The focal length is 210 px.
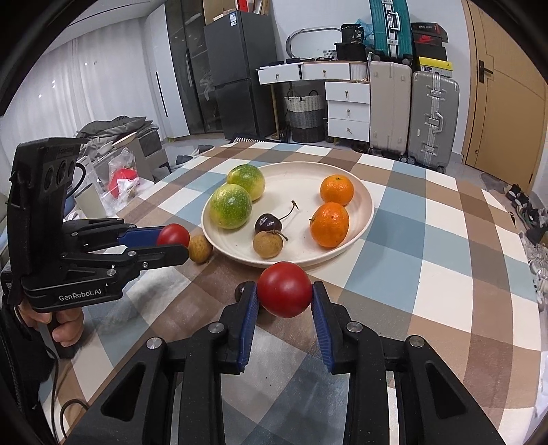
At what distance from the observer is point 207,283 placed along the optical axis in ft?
0.69

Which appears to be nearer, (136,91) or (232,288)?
(232,288)

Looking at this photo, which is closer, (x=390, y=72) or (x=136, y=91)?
(x=390, y=72)

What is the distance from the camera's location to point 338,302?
180 mm

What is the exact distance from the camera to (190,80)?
220.5 cm

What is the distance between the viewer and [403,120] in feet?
4.74

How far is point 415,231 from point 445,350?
0.508 ft

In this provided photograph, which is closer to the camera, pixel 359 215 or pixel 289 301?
pixel 289 301

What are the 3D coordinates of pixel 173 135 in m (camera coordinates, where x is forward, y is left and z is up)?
(3.225, 2.070, 1.898)

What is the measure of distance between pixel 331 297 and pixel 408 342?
0.398 feet

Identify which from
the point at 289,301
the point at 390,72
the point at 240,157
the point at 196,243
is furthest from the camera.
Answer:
the point at 390,72

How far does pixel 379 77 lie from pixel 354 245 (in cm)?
193.7

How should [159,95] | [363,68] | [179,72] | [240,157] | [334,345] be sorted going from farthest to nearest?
[159,95], [179,72], [363,68], [240,157], [334,345]

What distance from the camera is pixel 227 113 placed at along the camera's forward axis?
2106mm

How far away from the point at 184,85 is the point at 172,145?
1106 mm

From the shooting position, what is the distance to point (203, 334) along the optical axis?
0.229 feet

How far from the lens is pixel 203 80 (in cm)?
213.9

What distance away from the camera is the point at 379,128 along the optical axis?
5.296 feet

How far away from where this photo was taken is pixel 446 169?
1500 mm

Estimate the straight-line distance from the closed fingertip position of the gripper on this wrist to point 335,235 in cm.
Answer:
9.5

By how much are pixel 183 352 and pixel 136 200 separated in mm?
463

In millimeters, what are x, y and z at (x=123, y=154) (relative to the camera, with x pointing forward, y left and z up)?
(669, 708, 363)

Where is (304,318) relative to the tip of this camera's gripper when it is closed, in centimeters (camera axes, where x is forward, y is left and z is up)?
(4.3, -1.7, -3.5)

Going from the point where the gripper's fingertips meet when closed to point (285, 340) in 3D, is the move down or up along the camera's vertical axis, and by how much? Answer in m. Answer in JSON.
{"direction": "down", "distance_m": 0.050}

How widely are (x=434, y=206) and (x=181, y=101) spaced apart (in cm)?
367.5

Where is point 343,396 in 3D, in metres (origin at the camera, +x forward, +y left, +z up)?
(0.117, -0.044, -0.118)

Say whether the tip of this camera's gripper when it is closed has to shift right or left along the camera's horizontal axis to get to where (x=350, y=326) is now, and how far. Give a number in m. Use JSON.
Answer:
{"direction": "right", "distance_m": 0.026}
